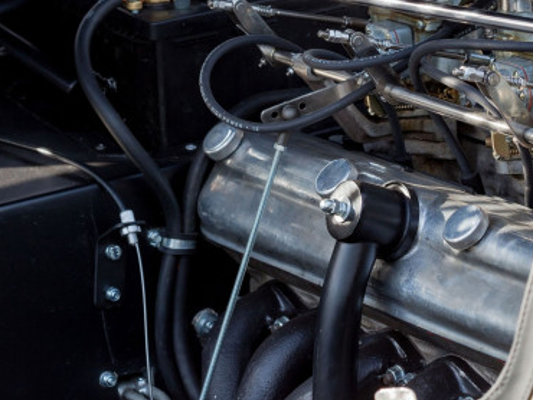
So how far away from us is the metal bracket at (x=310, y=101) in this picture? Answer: around 2.29 m
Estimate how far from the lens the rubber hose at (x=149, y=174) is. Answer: around 2.37 m
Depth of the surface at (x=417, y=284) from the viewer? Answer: around 2.12 m
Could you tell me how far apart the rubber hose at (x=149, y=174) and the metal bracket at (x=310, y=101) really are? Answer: around 0.21 m
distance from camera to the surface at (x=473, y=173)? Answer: around 2.30 m
